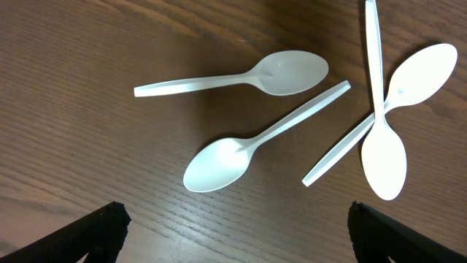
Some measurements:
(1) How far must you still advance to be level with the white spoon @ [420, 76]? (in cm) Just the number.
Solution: 13.3
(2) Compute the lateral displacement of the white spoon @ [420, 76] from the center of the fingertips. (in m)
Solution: right 0.161
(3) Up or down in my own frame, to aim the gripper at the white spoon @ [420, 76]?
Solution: up
